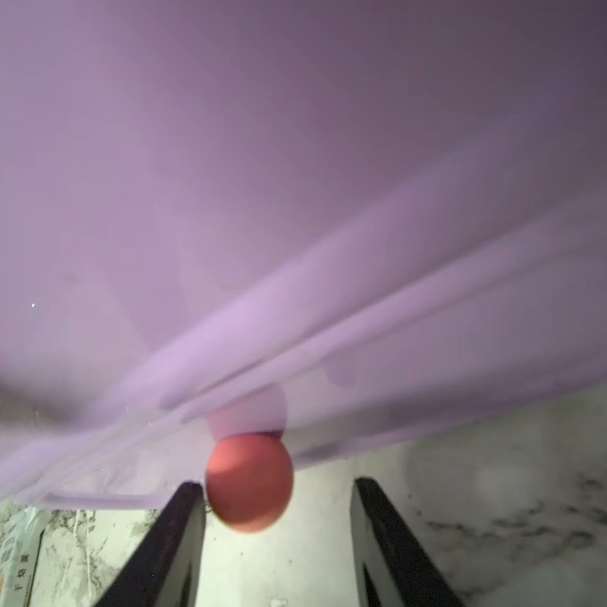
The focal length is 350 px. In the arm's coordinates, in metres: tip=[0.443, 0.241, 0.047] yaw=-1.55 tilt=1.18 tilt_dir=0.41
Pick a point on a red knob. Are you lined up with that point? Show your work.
Red knob: pixel (248, 479)
Going straight down, the gripper lands at: (277, 503)
Error right in the image ≈ 0.000 m
Error up in the image ≈ 0.004 m
Image right, in the arm's axes = (cos(yaw), sin(yaw)) = (cos(-1.55), sin(-1.55)) = (0.021, -1.000)
Image up, in the arm's axes = (-sin(yaw), cos(yaw)) = (1.000, 0.021)
Move = error right · image right + error up · image up = 0.000 · (0.021, -1.000) + 0.004 · (1.000, 0.021) = (0.004, 0.000) m
Goal = tip + move = (0.443, 0.241) + (0.004, 0.000) = (0.447, 0.241) m
Distance to move = √(0.004² + 0.000²) = 0.004 m
Lined up (within 0.02 m)? 0.004 < 0.02, so yes
